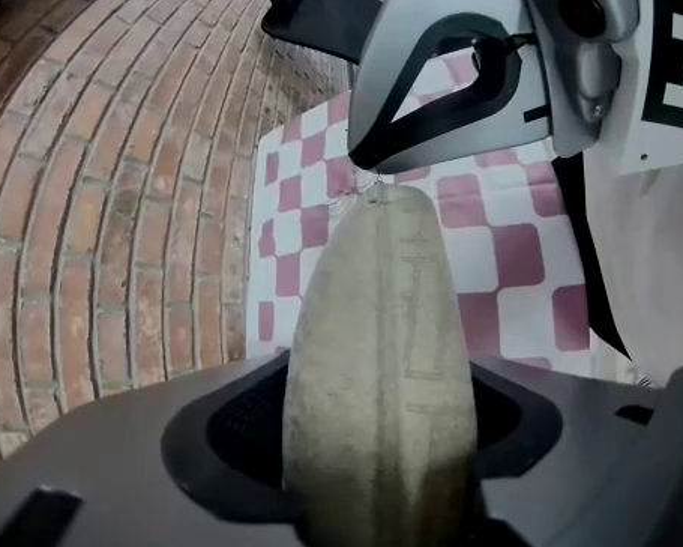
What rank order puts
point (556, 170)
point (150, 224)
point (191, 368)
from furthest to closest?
1. point (191, 368)
2. point (150, 224)
3. point (556, 170)

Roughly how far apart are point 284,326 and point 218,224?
25.8cm

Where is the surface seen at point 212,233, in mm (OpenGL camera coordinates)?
(-273, 77, -444)

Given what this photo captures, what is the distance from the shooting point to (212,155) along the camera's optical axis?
441 millimetres

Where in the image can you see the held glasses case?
(379, 350)

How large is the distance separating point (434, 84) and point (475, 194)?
23.4 cm

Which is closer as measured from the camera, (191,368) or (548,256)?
(548,256)

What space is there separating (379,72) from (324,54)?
1459 millimetres

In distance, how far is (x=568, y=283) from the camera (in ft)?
0.720

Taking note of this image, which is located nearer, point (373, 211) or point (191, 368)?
point (373, 211)

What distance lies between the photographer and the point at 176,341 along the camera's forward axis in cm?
36.2

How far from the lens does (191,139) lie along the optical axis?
39.3 centimetres

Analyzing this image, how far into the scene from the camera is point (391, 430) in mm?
58

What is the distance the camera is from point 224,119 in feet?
1.511

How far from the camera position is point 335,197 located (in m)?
0.402

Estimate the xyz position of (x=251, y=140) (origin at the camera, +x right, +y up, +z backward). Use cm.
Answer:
(-25.4, 35.5, -53.8)

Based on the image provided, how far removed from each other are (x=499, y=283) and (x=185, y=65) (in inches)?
30.57

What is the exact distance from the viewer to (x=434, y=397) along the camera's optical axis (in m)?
0.062
